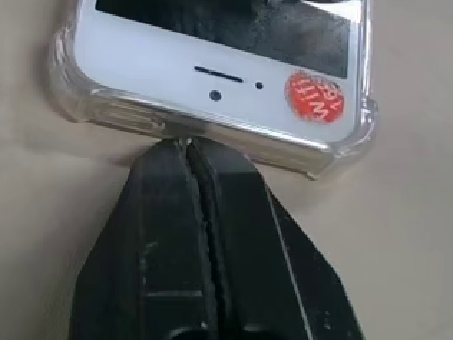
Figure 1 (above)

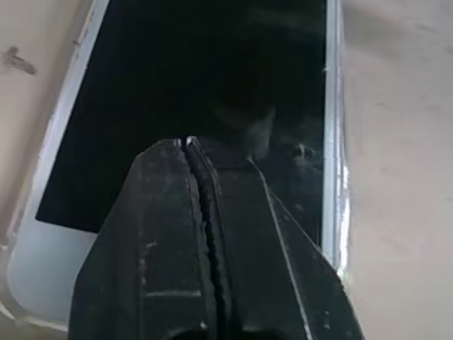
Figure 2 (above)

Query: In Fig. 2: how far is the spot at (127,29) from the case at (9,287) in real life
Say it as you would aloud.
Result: Sixty-four millimetres.
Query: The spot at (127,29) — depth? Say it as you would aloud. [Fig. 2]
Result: One hundred twenty-five millimetres.
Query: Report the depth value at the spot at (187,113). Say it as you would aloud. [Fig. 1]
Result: Ninety-eight millimetres.
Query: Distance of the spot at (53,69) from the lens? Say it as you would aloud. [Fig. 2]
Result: One hundred fifteen millimetres.
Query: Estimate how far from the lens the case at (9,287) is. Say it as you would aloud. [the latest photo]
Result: Eighty-nine millimetres.
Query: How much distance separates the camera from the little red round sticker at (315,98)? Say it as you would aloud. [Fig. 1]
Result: One hundred eight millimetres.
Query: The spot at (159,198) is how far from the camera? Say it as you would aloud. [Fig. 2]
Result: Seventy-three millimetres.
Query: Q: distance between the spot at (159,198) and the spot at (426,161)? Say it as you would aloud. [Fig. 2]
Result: Eighty millimetres.
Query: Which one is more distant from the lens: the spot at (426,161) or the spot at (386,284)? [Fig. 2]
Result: The spot at (426,161).
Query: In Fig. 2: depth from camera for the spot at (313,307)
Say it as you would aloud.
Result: Sixty-three millimetres.
